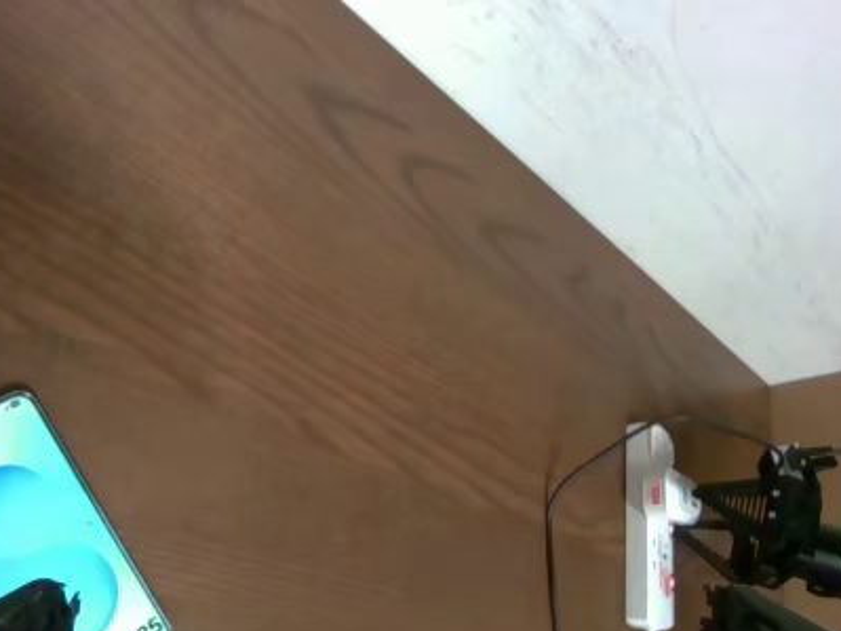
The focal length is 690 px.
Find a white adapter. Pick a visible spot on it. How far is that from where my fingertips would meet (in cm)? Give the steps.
Where the fingertips would meet: at (378, 624), depth ≈ 9.5 cm
White adapter: at (662, 503), depth ≈ 65.4 cm
Forward = object depth − fingertip depth = 65.4 − 9.5 = 55.9 cm
Right of the fingertips ≈ 26.7 cm
Down from the fingertips ≈ 8.2 cm
Distance = √(forward² + right² + down²) = √(55.9² + 26.7² + 8.2²) = 62.5 cm
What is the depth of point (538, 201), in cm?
68.7
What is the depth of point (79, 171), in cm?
36.7
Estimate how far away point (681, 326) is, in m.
0.88
